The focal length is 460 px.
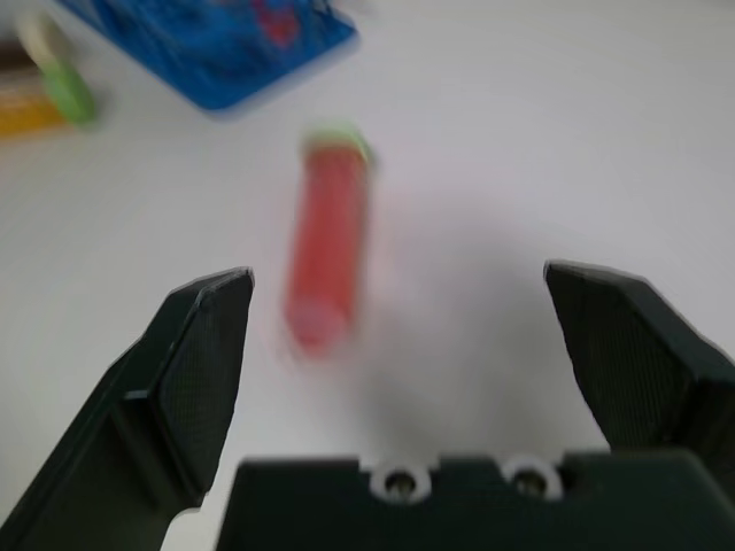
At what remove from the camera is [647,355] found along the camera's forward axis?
0.225 feet

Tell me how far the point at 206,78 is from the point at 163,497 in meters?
0.27

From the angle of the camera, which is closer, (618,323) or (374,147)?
(618,323)

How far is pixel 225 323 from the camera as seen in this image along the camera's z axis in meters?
0.08

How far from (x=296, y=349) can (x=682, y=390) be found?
14.1cm

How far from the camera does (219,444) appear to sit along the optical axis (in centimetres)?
7.8

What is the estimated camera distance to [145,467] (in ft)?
0.20

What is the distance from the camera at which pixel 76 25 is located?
32.4 centimetres

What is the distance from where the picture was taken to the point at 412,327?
0.19 metres

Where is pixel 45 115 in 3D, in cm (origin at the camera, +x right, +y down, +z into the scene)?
(-18.3, -9.2, 26.0)

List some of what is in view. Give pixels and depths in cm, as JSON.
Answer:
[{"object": "red tube", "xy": [329, 238], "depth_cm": 19.3}]

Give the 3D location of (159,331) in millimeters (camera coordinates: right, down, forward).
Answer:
(-31, 8, 68)

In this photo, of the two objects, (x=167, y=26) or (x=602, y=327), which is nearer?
(x=602, y=327)

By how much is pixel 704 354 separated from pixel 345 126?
0.22 metres

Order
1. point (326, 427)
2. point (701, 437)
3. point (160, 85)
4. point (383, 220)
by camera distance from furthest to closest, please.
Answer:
1. point (160, 85)
2. point (383, 220)
3. point (326, 427)
4. point (701, 437)

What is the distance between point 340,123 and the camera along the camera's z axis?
258 millimetres

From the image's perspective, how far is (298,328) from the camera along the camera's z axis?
0.17m

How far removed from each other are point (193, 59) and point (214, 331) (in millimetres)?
246
